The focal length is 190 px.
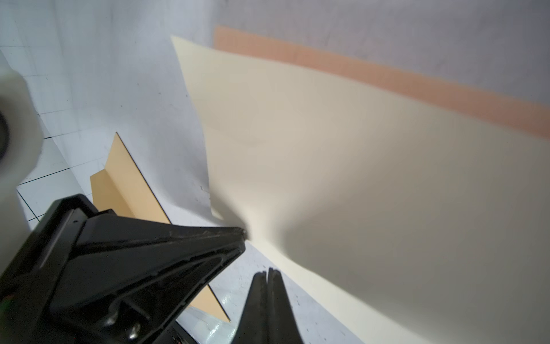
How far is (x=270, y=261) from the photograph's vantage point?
124mm

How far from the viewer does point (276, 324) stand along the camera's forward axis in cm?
6.4

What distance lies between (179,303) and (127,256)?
0.043 meters

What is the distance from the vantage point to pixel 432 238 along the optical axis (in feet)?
0.212

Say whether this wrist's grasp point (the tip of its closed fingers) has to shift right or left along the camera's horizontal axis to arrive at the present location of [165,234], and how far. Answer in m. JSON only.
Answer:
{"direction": "left", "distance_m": 0.057}

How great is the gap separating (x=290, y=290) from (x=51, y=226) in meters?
0.139

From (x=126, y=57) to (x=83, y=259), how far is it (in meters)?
0.114

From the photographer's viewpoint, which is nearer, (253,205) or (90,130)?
(253,205)

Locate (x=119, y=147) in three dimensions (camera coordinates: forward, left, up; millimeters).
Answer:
(203, 158, 24)

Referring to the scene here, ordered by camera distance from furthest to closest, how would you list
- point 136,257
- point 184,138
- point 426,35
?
point 184,138
point 136,257
point 426,35

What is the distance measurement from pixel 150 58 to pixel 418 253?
155mm

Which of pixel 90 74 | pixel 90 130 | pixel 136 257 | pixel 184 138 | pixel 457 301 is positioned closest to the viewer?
pixel 457 301

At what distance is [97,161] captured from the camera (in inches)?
11.17

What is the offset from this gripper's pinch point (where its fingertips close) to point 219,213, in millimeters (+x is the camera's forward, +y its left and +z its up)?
(43, 36, 23)

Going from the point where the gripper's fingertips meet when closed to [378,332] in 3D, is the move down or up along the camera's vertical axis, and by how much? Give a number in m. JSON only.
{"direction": "down", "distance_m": 0.023}

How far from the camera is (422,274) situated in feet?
0.234

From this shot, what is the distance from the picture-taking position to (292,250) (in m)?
0.107

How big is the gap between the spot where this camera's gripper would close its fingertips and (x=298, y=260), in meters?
0.020

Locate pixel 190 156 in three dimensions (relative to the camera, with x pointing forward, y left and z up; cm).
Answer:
(12.8, 5.2, 0.9)

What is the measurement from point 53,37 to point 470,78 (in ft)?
1.049

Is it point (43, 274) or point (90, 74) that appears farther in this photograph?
point (90, 74)

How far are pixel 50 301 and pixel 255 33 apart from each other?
120mm

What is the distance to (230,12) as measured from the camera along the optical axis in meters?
0.071

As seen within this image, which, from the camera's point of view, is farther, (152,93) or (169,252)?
(152,93)

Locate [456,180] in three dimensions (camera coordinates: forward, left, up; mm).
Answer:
(54, -53, -2)

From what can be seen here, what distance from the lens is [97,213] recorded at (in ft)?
0.412

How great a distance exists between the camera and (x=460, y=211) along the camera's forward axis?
0.057 meters
